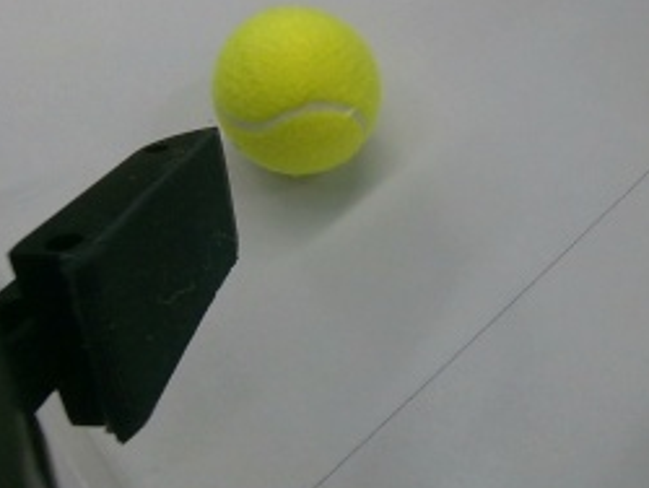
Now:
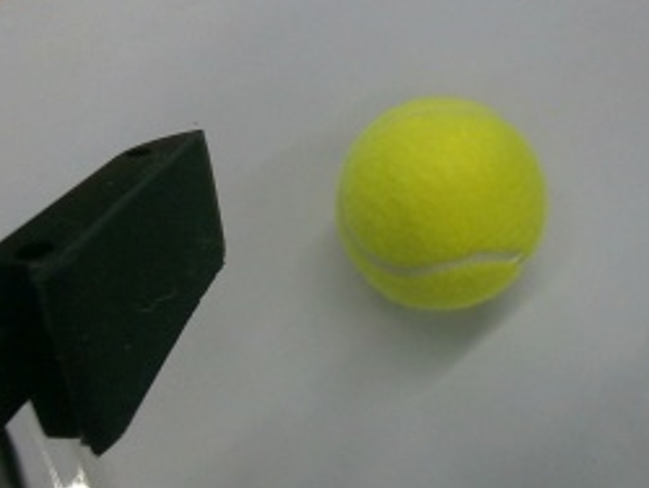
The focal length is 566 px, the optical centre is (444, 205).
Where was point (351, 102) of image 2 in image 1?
hidden
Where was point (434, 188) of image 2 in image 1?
[272, 53]
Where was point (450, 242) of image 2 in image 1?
[289, 93]
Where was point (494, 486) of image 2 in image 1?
[362, 310]
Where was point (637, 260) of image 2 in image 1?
[482, 141]
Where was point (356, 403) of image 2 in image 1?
[245, 259]
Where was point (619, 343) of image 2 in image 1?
[467, 201]
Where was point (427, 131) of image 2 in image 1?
[267, 18]
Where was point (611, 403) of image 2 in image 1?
[461, 245]
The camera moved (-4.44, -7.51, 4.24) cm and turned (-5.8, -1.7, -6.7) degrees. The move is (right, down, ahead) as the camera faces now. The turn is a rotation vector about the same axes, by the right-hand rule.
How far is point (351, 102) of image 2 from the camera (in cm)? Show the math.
In image 1: hidden, so can't triangulate
Depth ~ 23.0 cm
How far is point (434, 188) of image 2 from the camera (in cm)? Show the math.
In image 1: (272, 53)
Lens distortion: small
With the camera's turn undone = (272, 53) rotated by (5.8, 1.7, 6.7) degrees = (307, -28)
Shift in y = -28 - 188 = -216 px
Pixels from centre = -28 - 205 = -233 px
Depth = (focal length * move down - pixels from centre * move ahead) / shift = (566 * (-7.51) - (-233) * 4.24) / (-216) = (-4250.66 - (-987.92)) / (-216) = -3262.74 / (-216) = 15.1 cm
